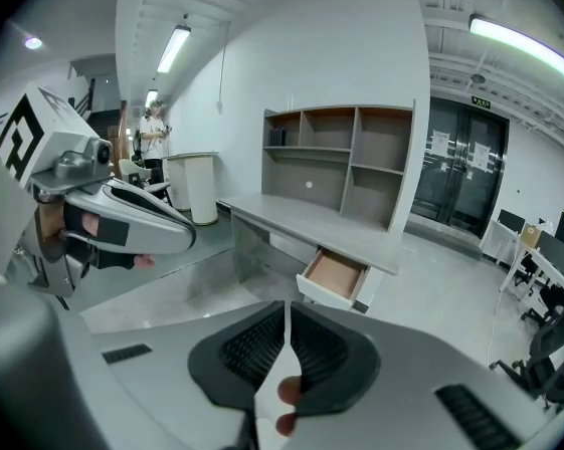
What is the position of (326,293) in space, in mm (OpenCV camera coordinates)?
(134, 209, 427)

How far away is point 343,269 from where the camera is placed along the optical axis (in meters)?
0.552

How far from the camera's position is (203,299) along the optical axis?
1.013 m

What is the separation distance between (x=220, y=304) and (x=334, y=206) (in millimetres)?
1042

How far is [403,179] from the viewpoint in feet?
1.685

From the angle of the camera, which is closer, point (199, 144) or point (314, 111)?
point (314, 111)

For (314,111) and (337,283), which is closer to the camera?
(337,283)

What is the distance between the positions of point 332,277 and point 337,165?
2.039ft

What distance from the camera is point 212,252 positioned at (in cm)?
112.8

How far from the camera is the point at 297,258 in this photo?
110.5cm

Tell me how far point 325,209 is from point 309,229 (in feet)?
1.042

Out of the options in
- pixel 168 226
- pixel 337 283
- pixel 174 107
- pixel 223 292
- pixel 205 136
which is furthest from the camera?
pixel 174 107

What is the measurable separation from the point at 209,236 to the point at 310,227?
108.4 centimetres

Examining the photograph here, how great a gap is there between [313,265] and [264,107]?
47.82 inches

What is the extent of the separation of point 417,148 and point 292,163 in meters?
0.746

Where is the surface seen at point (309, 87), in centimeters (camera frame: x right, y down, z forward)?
(16.4, -86.7, 76.6)

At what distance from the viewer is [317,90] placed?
2.435ft

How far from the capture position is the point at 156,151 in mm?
3829

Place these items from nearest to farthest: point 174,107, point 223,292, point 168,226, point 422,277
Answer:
point 168,226, point 223,292, point 422,277, point 174,107

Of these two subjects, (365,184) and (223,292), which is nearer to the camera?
(365,184)

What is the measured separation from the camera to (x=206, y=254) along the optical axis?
109.7 centimetres

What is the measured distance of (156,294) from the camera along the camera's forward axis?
808 mm

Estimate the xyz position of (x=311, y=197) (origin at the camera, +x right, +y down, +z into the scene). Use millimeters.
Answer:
(193, -184, 990)
